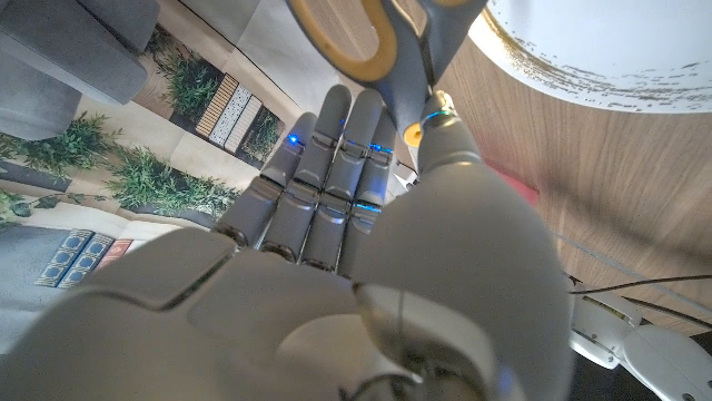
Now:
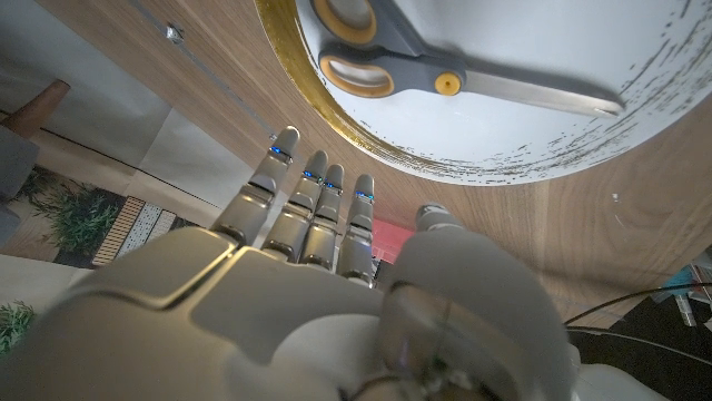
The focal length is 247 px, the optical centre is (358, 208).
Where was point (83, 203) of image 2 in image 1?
[192, 71]
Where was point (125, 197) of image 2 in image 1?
[223, 74]
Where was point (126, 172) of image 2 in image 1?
[226, 47]
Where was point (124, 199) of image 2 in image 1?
[222, 76]
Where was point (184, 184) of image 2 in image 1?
[272, 73]
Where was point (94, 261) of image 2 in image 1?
[197, 128]
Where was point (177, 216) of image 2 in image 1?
[263, 105]
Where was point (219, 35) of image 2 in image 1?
out of view
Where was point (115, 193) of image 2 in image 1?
[215, 67]
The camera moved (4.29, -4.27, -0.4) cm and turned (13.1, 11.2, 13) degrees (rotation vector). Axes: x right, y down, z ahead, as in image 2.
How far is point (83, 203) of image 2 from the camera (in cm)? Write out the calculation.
Same point in image 1: (192, 71)
Lens distortion: small, but non-square pixels can throw off triangulation
Depth: about 43.8 cm
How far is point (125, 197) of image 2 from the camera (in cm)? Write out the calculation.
Same point in image 1: (223, 74)
Lens distortion: small, but non-square pixels can throw off triangulation
Depth: about 48.0 cm
